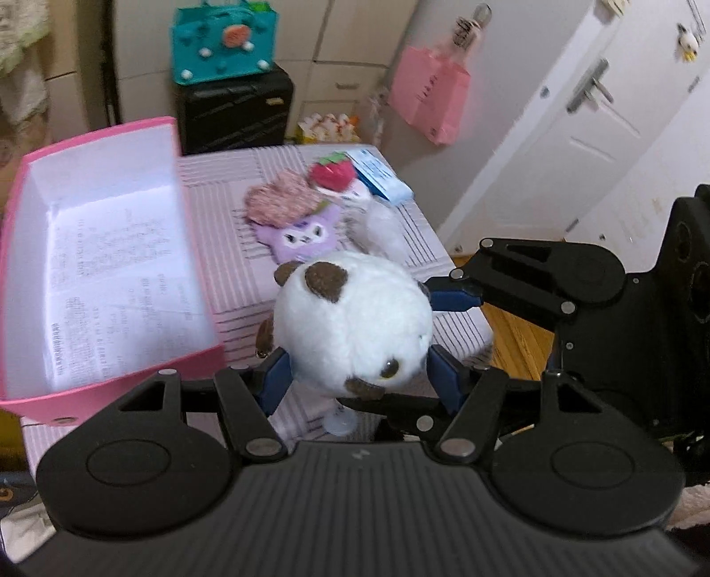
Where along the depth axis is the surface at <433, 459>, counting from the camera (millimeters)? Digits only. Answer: 55
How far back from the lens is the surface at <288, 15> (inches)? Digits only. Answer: 31.0
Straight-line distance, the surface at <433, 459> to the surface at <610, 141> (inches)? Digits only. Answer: 55.4
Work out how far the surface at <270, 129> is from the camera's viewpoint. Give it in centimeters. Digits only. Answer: 93.4
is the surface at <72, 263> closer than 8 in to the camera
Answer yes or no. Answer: No.
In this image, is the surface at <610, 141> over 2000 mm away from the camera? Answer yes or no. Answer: No.
